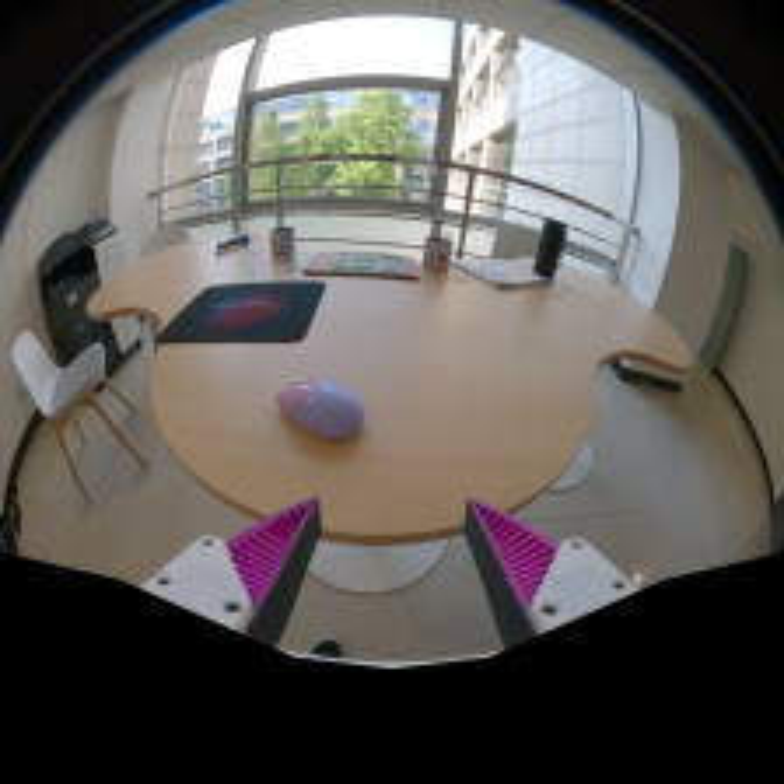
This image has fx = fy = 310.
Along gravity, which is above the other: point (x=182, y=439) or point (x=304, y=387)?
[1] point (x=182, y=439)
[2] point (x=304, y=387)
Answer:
2
